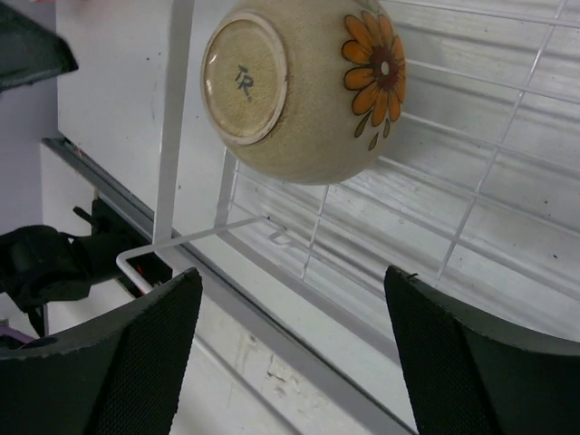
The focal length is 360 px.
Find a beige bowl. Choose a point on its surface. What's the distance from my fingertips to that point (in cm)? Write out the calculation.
Where the fingertips would meet: at (293, 266), depth: about 14.9 cm
Beige bowl: at (308, 86), depth: about 15.5 cm
Forward = object depth - fingertip depth = 15.5 - 14.9 = 0.6 cm
Right of the fingertips: about 0.6 cm
Down from the fingertips: about -7.7 cm
Total distance = sqrt(forward^2 + right^2 + down^2) = sqrt(0.6^2 + 0.6^2 + (-7.7)^2) = 7.7 cm
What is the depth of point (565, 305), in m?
0.199
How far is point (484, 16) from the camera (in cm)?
19.4
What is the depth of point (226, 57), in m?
0.172
